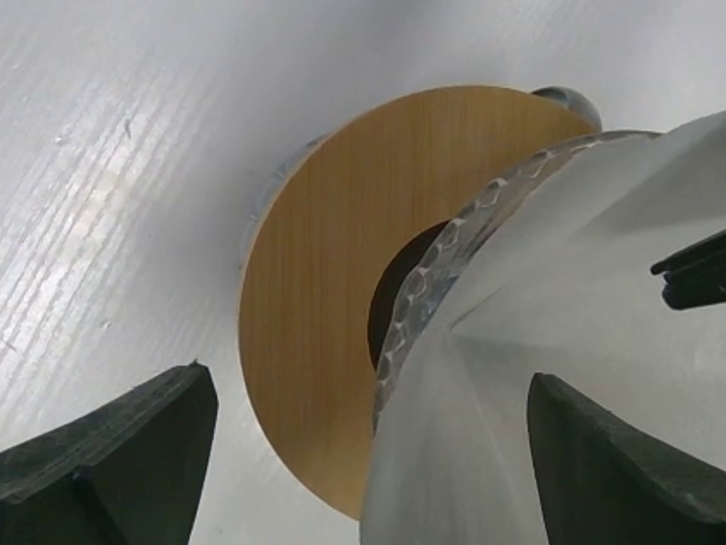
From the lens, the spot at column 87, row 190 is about 9.7 inches away.
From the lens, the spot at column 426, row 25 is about 10.5 inches away.
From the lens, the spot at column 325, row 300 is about 6.5 inches away.
